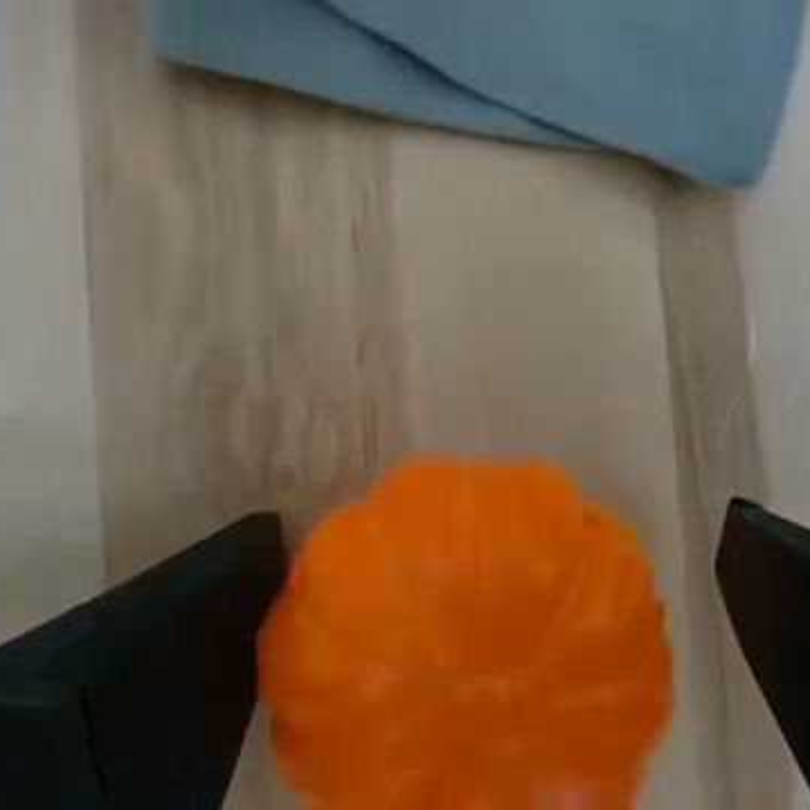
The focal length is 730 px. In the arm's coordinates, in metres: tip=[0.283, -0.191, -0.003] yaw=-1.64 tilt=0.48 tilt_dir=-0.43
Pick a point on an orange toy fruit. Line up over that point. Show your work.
Orange toy fruit: at (469, 651)
Spot straight below the gripper: (494, 539)
Offset right in the image: about -0.010 m
Offset up in the image: about -0.011 m
Image right, in the arm's axes = (cos(yaw), sin(yaw)) = (cos(-1.64), sin(-1.64)) = (-0.069, -0.998)
Image up, in the arm's axes = (-sin(yaw), cos(yaw)) = (0.998, -0.069)
Move = offset right * image right + offset up * image up = -0.010 * (-0.069, -0.998) + (-0.011) * (0.998, -0.069) = (-0.010, 0.011) m
New position = tip + move = (0.283, -0.191) + (-0.010, 0.011) = (0.273, -0.180) m
Distance to move = sqrt((-0.010)^2 + 0.011^2) = 0.015 m
Lined up before moving (within 0.02 m)? 0.015 < 0.02, so yes
